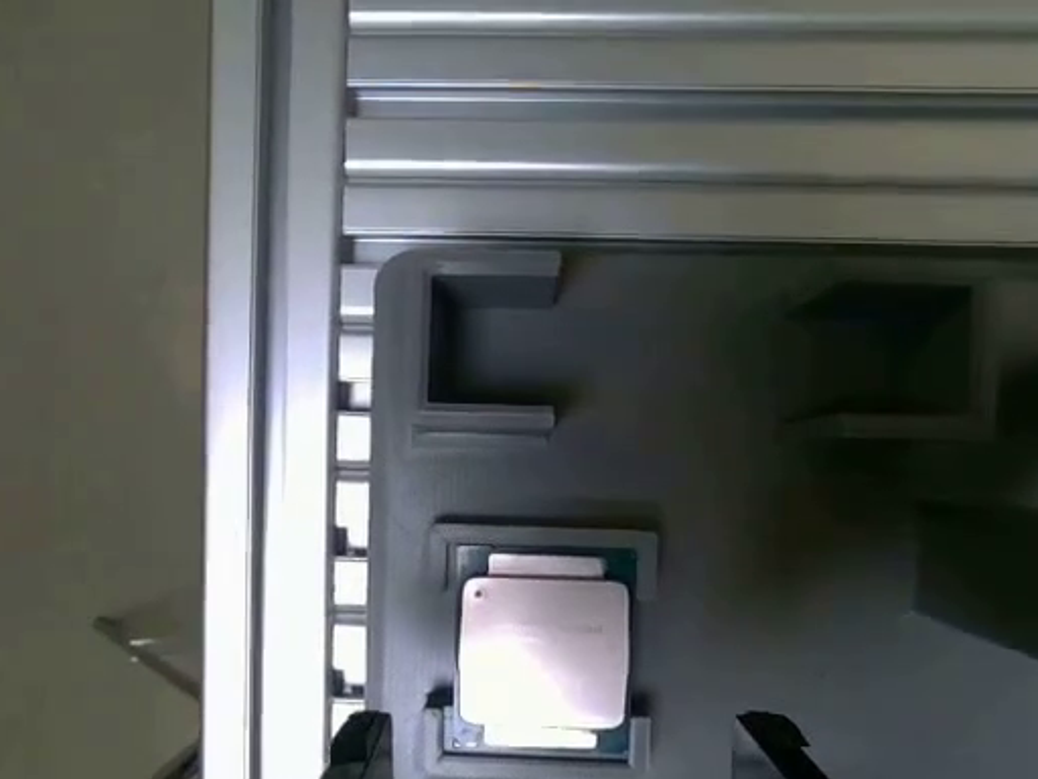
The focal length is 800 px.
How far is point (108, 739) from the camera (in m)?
1.108
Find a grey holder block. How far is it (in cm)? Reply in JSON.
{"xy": [428, 293], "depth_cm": 17.1}
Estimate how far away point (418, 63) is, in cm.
21.3
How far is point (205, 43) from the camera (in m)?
1.086
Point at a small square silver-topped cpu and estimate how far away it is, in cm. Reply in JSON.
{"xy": [542, 640], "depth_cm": 19.5}
